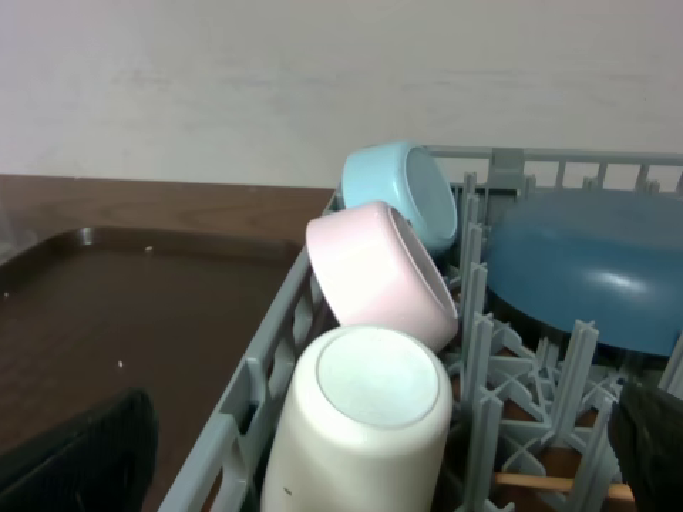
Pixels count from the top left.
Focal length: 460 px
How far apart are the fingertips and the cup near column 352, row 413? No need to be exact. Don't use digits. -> Fifty-five millimetres
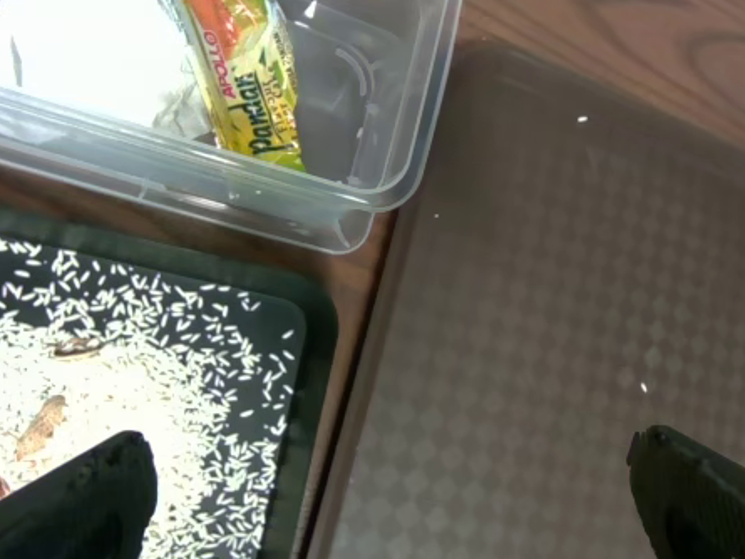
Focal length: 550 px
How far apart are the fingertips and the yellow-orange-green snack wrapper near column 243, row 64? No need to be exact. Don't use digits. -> Two hundred thirty-five millimetres
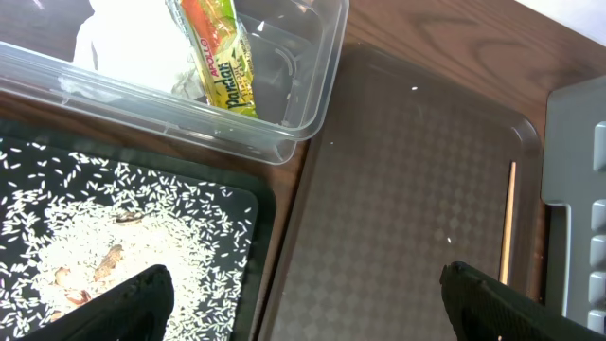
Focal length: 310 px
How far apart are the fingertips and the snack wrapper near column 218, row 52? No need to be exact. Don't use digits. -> Two hundred thirty-five millimetres
